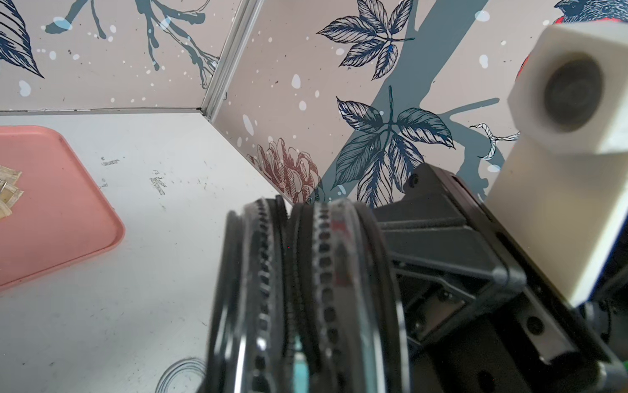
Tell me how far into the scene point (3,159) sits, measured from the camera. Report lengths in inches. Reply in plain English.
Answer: Point (3,159) is at a depth of 15.0 in.
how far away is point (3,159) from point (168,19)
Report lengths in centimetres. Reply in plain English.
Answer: The Euclidean distance from point (168,19) to point (3,159) measures 41.9 cm.
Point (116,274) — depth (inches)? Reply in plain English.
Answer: Point (116,274) sits 14.9 in from the camera.
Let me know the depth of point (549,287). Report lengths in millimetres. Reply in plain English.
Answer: The distance between the lens and point (549,287) is 113 mm.
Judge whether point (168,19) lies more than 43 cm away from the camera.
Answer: Yep.
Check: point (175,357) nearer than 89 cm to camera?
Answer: Yep.
